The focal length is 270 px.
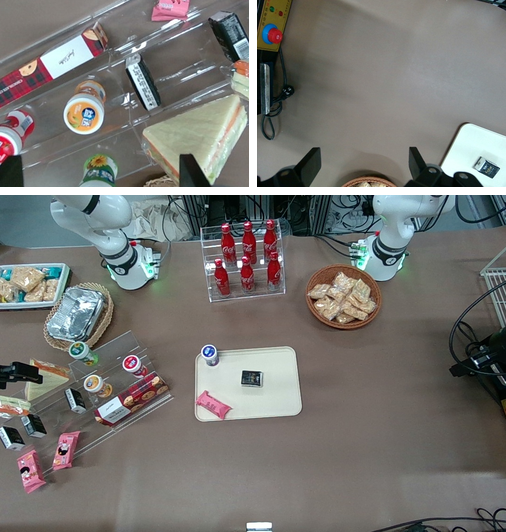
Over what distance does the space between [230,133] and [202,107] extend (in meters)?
0.048

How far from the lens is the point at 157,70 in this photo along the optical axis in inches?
20.47

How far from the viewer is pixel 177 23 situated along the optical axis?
48.9 cm

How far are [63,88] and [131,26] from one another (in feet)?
0.559

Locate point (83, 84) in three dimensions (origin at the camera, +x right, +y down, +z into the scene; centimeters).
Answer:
(-6.3, -1.4, 42.3)

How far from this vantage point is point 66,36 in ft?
1.649

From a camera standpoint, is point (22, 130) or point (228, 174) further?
point (228, 174)

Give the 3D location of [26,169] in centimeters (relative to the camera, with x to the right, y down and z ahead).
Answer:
(-18.4, 14.1, 52.1)

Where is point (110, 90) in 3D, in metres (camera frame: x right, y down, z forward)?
(-0.027, -0.008, 0.512)

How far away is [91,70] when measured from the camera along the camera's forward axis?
1.646 feet

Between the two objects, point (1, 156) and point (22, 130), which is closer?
point (1, 156)

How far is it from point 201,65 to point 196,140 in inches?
8.65

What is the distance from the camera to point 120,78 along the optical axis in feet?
1.670

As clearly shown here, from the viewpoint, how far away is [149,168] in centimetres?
59.4

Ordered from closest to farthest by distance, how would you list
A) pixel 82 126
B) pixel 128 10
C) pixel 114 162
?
pixel 82 126 → pixel 114 162 → pixel 128 10

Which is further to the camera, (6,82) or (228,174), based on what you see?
(228,174)

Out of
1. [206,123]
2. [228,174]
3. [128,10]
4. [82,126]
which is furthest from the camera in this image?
[228,174]

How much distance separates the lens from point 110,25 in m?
0.495

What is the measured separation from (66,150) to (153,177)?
20.1cm

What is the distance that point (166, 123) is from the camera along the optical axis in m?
0.378

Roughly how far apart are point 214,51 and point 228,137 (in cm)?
20.9

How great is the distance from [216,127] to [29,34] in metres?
0.370

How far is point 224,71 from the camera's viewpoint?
0.517 metres
